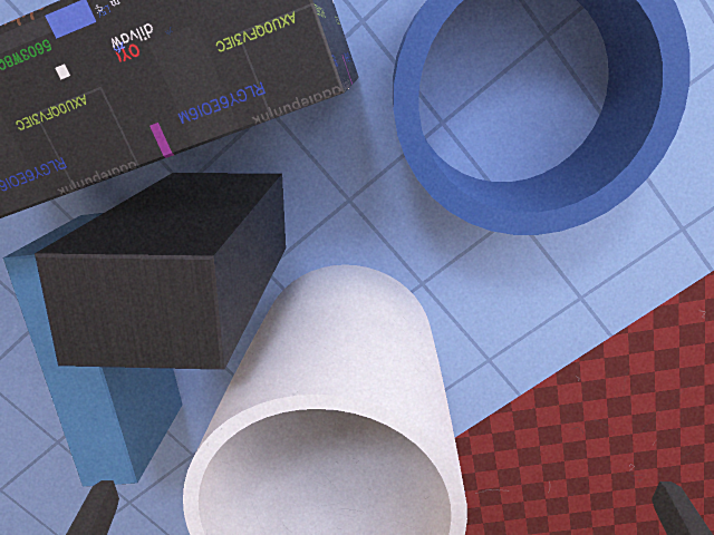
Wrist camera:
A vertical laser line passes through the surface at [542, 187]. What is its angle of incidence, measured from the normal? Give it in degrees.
90 deg.
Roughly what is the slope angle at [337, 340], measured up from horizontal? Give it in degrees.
89 deg.
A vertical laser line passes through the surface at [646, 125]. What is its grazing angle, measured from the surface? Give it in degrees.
1 deg.
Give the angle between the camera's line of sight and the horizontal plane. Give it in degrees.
69 deg.
